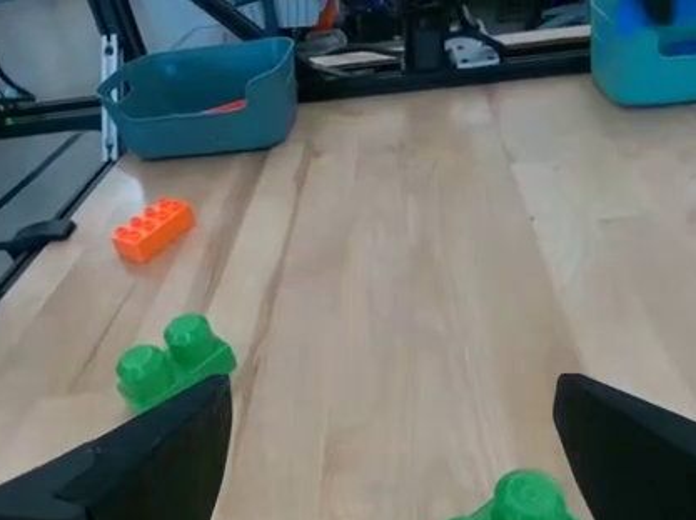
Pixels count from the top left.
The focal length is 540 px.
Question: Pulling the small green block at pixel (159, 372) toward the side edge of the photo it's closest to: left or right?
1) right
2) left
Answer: 2)

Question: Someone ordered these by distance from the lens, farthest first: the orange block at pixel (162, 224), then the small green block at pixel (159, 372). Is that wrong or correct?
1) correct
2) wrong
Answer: 1)

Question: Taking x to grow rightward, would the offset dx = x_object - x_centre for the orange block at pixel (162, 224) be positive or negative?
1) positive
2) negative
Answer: 2)

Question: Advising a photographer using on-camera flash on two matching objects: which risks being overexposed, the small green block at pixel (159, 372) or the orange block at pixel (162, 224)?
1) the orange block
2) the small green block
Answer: 2)

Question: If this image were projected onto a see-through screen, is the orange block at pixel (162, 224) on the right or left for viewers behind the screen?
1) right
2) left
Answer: 1)

